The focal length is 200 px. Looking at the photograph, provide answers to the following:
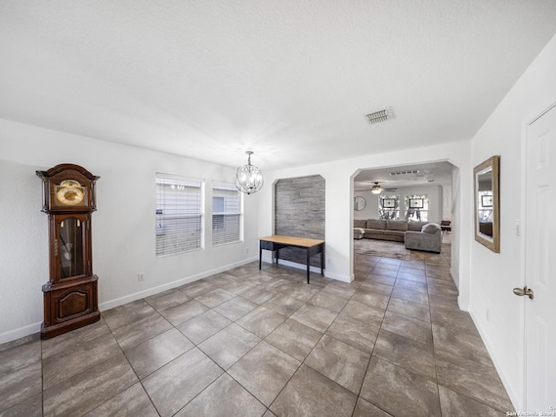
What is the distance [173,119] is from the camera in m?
2.12

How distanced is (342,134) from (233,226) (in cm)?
328

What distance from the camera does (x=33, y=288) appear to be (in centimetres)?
233

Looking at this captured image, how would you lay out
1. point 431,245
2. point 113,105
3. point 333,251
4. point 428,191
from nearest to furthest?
point 113,105 → point 333,251 → point 431,245 → point 428,191

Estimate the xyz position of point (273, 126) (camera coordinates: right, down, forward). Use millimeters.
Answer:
(-56, -962, 2292)

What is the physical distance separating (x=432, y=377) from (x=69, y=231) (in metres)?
4.18

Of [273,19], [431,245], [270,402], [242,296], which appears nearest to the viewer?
[273,19]

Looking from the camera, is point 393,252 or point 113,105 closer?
point 113,105

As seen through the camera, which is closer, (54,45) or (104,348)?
(54,45)

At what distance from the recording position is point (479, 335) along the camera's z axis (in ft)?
7.38

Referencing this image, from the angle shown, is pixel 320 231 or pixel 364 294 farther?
pixel 320 231

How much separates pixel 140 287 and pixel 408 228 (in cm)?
883

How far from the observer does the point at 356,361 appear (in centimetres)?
189

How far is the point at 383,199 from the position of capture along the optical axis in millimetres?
10739

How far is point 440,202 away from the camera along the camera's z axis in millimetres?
9313

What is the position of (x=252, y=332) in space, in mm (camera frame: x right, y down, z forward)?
(-301, 1476, 2317)

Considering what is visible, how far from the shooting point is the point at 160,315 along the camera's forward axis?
267 cm

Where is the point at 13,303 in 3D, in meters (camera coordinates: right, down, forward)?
(-3.01, 1.08, 2.21)

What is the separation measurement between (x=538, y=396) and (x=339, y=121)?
8.13 ft

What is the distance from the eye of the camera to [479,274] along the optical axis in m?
2.41

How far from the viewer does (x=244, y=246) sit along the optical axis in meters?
4.99

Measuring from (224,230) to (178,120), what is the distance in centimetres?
286

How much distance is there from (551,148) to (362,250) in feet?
19.2
